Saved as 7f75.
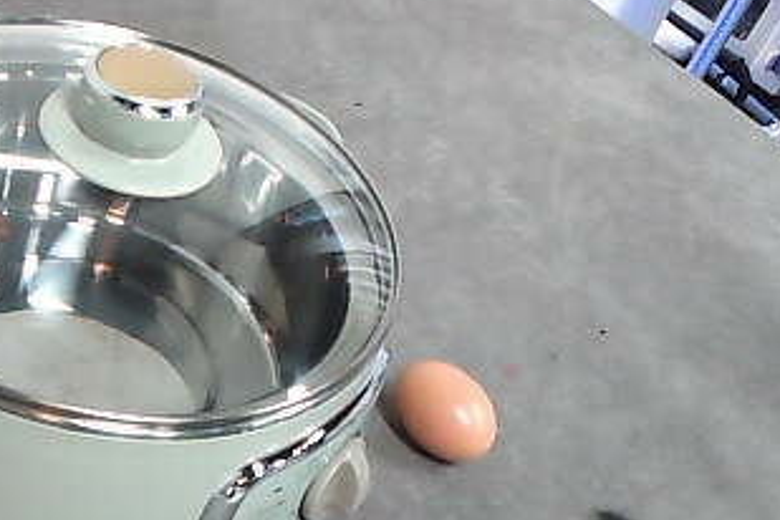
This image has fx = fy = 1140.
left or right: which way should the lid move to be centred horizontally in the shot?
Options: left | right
right
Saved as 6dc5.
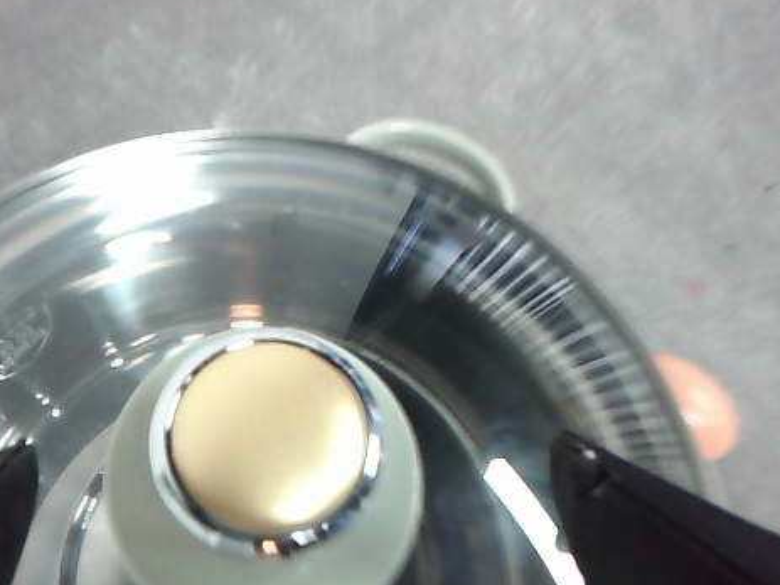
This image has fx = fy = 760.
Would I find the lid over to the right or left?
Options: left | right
left
